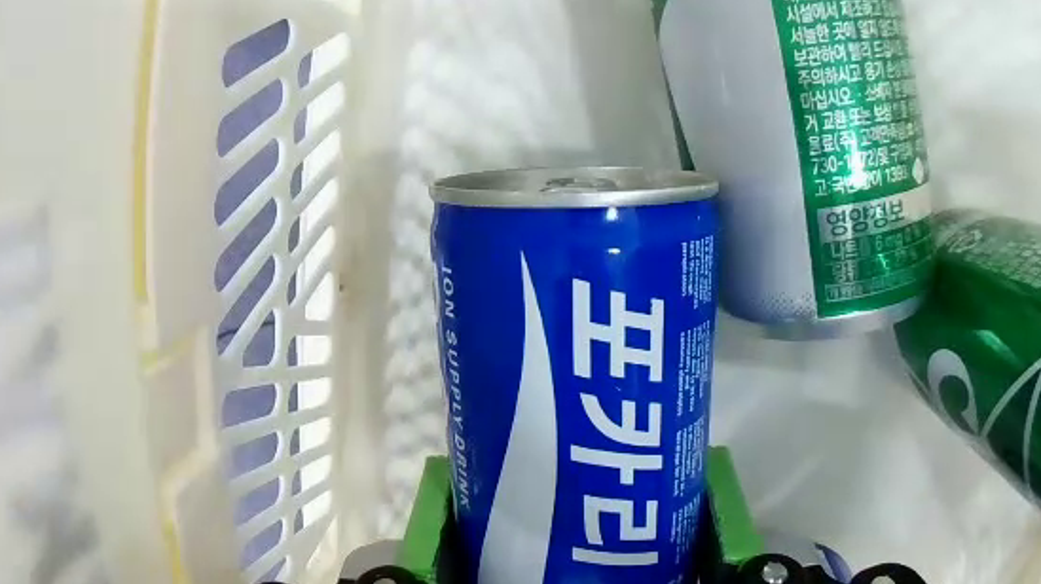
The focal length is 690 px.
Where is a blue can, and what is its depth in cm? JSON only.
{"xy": [577, 444], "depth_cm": 10.8}
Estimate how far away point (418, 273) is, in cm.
17.4
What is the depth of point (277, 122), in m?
0.12
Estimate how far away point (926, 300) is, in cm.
12.7
